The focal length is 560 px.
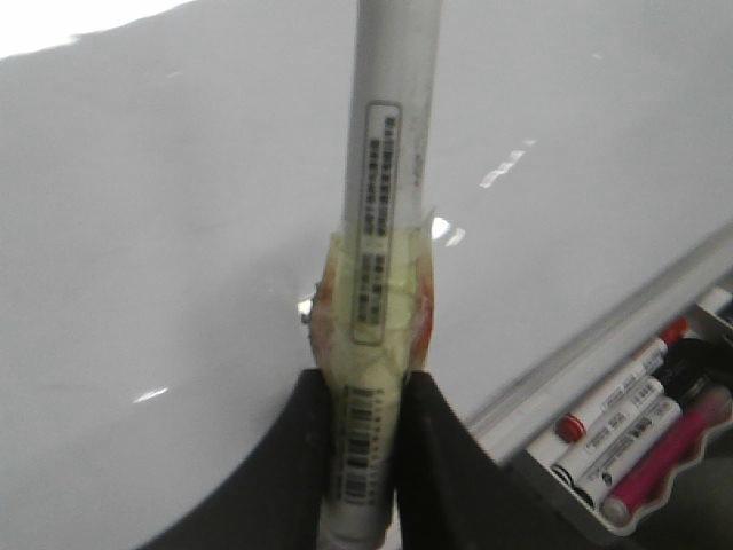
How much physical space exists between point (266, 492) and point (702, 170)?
0.27 meters

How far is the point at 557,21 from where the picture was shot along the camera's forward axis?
231mm

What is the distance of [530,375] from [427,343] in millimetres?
87

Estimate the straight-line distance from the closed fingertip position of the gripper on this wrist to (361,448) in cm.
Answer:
1.0

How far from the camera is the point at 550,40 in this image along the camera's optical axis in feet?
0.75

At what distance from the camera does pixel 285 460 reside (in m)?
0.08

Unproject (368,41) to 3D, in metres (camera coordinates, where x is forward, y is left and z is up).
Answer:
(0.098, 0.000, 0.036)

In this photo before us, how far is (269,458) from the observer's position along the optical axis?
0.260ft

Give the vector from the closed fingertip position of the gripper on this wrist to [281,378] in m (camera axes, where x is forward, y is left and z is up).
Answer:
(0.045, 0.024, -0.003)

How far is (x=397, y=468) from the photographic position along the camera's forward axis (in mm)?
103

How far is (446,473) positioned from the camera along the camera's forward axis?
0.08 m

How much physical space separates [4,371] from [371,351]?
0.09 metres

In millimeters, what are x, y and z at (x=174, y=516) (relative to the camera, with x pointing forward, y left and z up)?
(145, 49, -67)

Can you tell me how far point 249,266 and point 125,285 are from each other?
0.03 meters

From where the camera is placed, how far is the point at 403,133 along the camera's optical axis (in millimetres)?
98

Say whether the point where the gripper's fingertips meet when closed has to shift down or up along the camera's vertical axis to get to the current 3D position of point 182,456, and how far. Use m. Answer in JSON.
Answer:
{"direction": "down", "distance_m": 0.020}

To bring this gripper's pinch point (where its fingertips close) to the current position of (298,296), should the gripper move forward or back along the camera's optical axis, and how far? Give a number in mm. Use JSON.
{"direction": "forward", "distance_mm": 50}

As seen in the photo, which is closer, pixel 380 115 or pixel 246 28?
pixel 380 115

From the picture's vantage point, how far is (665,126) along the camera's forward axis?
0.26 metres

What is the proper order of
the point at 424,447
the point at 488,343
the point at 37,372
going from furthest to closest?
the point at 488,343 > the point at 37,372 > the point at 424,447

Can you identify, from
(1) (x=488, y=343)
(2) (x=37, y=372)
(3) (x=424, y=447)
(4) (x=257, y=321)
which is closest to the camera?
(3) (x=424, y=447)

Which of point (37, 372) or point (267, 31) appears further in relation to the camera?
point (267, 31)

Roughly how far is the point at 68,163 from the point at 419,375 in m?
0.10

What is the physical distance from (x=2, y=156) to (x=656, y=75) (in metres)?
0.26

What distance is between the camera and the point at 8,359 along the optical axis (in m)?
0.13

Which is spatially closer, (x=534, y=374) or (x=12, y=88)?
(x=12, y=88)

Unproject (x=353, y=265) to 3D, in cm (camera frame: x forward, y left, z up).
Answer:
(10.4, 0.3, -0.2)
